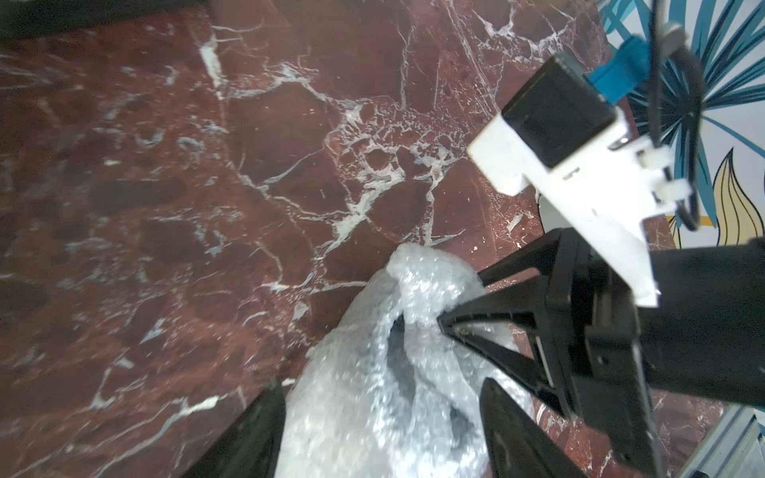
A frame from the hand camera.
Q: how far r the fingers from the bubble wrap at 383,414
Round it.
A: Close to 0.06 meters.
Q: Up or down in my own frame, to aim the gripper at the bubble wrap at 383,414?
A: Go down.
